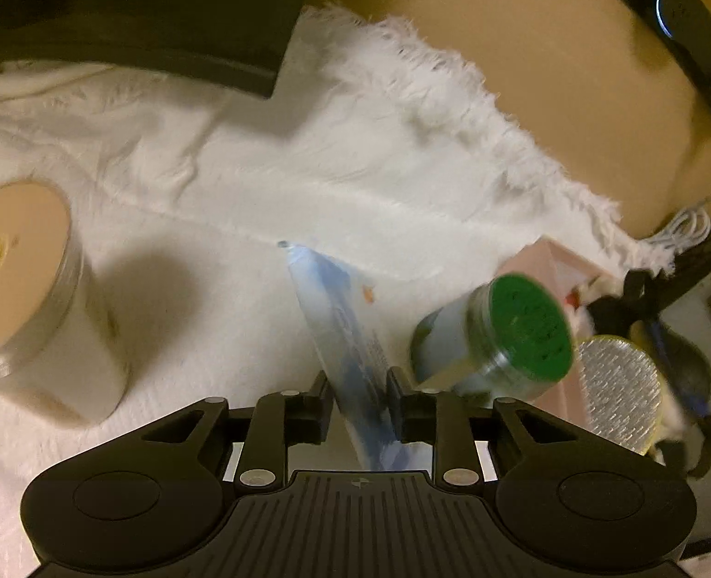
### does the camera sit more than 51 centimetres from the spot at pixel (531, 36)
No.

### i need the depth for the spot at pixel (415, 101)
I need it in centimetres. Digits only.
23.8

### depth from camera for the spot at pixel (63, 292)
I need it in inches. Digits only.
3.1

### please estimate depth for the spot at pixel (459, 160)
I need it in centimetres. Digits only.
27.2

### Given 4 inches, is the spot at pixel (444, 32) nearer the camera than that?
No.

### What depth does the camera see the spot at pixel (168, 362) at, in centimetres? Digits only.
15.7

